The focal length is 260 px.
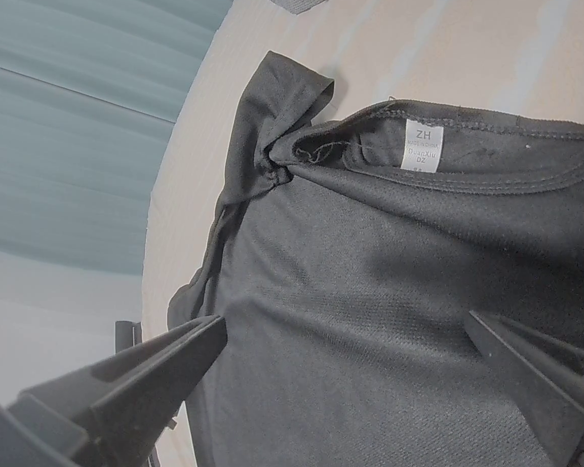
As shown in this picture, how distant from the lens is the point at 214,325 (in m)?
0.096

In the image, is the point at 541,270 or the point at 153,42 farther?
the point at 153,42

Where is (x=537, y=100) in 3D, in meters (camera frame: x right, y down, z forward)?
(0.103, -0.053, 0.071)

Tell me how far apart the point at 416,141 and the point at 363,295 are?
0.284 ft

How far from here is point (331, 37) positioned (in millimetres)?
199

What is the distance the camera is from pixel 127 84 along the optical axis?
3.996 ft

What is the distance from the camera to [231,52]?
52.9cm

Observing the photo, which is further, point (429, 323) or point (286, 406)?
point (286, 406)

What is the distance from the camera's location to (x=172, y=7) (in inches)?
38.66

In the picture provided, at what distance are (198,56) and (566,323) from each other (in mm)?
1644

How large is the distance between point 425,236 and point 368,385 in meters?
0.084

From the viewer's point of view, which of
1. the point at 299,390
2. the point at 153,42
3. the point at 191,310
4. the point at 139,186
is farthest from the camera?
the point at 139,186

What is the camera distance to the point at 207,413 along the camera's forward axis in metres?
0.330

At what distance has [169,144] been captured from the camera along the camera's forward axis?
1163 mm

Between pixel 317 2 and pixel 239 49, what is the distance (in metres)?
0.309

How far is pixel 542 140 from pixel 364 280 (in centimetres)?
10.9

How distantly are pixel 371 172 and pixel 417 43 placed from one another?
9.1 centimetres

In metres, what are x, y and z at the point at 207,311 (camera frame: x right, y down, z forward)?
(-0.107, 0.098, 0.329)

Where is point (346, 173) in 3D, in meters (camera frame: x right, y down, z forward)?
(0.031, -0.035, 0.149)

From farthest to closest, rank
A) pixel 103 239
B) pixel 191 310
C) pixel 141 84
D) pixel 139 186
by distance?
pixel 103 239, pixel 139 186, pixel 141 84, pixel 191 310

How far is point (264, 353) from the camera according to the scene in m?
0.219

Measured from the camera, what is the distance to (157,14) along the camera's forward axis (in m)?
0.987

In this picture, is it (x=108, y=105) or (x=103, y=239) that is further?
(x=103, y=239)
